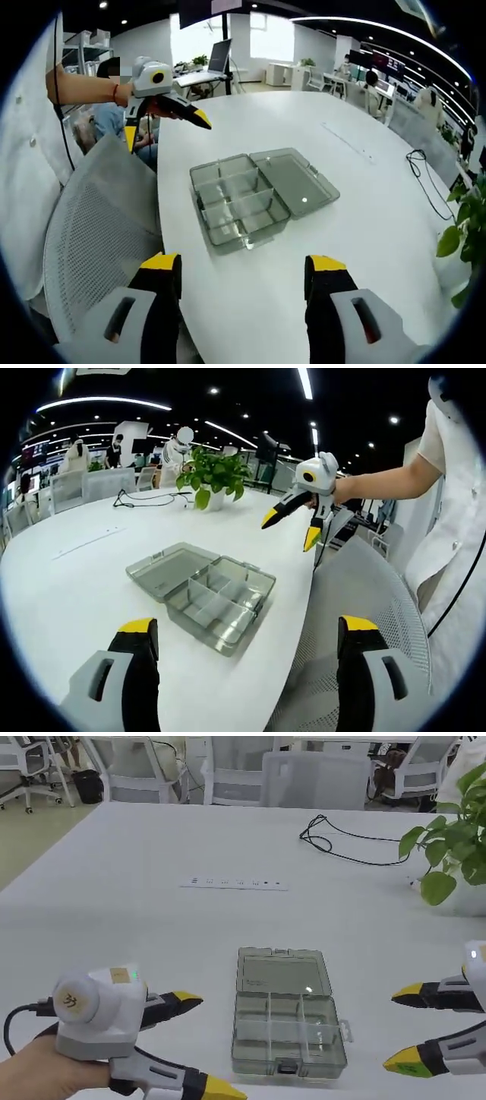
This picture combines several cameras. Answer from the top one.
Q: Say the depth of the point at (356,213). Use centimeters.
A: 25.9 centimeters.
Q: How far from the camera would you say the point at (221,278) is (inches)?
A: 7.6 inches.
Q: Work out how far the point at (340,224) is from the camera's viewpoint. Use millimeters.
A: 244 millimeters.
